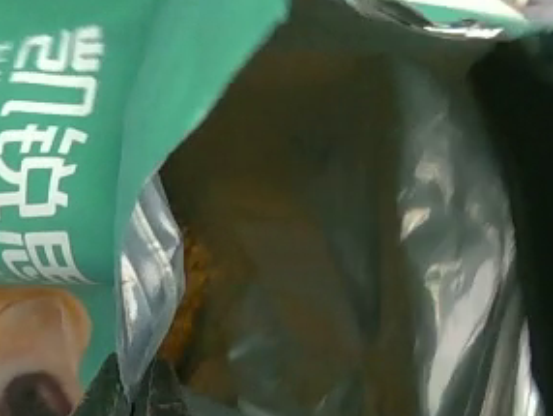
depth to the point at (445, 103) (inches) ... 7.8
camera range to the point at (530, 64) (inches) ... 6.9
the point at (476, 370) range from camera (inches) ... 7.6
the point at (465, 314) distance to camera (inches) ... 7.7
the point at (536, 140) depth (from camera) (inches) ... 7.0
